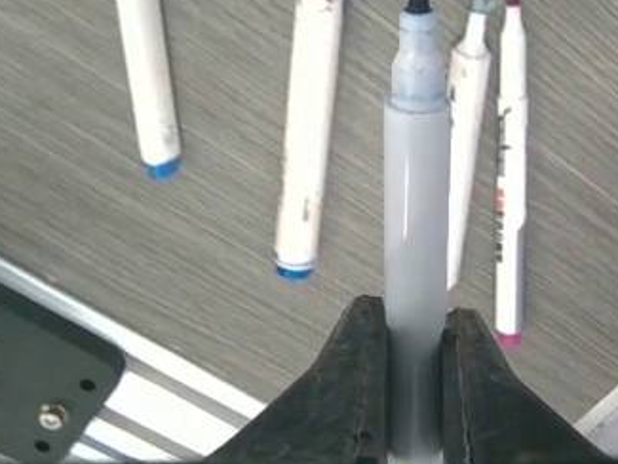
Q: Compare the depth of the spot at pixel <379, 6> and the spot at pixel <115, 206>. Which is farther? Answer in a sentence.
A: Of the spot at pixel <379, 6> and the spot at pixel <115, 206>, the camera is farther from the spot at pixel <115, 206>.
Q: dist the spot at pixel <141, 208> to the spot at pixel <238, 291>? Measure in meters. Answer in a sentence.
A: The actual distance between the spot at pixel <141, 208> and the spot at pixel <238, 291> is close to 0.047m.
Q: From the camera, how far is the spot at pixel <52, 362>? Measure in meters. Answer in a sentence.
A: The range from the camera to the spot at pixel <52, 362> is 0.332m.
